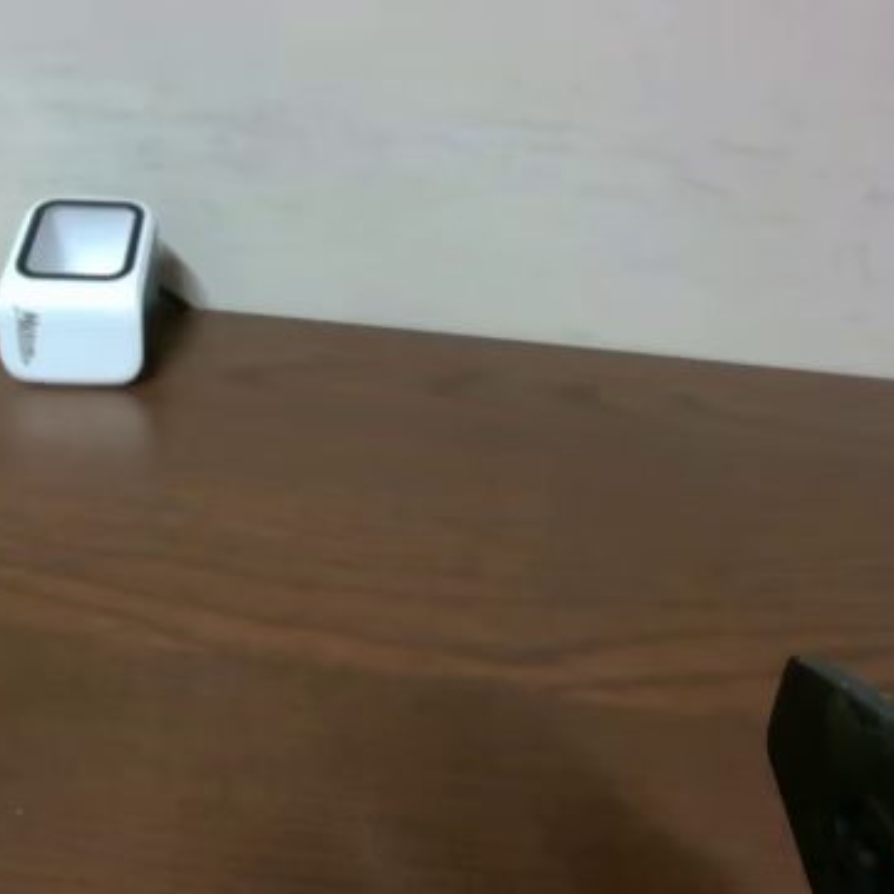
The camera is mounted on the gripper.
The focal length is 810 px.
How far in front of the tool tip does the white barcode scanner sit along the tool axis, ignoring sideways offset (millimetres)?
392mm
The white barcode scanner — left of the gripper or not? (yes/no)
yes
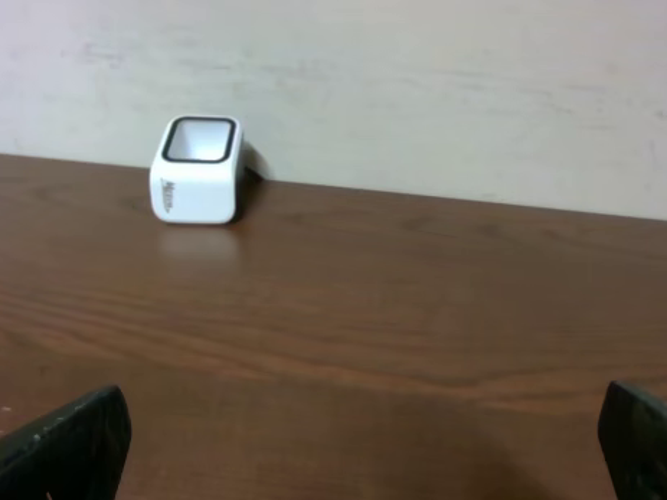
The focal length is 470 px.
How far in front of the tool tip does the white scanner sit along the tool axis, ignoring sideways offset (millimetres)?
393mm
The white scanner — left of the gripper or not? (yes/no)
yes
